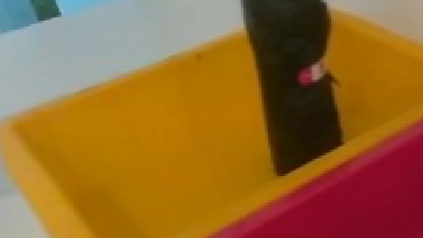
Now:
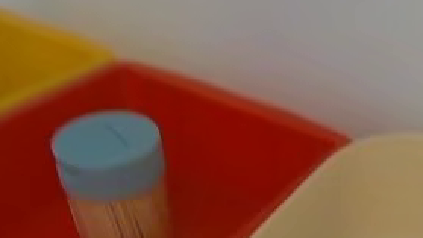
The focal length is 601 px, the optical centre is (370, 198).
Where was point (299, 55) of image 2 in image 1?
out of view
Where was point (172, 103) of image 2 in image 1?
out of view
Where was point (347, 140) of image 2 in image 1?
out of view
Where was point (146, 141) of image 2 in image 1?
out of view
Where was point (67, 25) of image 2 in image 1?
[413, 33]
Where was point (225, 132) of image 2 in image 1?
out of view
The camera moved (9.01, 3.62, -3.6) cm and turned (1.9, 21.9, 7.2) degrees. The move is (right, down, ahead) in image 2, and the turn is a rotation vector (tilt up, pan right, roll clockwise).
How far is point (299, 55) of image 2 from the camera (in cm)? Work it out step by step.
Match in image 1: out of view, so can't triangulate
Depth by eye ≈ 40.9 cm
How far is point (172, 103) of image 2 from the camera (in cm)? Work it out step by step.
Match in image 1: out of view, so can't triangulate
Depth by eye ≈ 37.7 cm
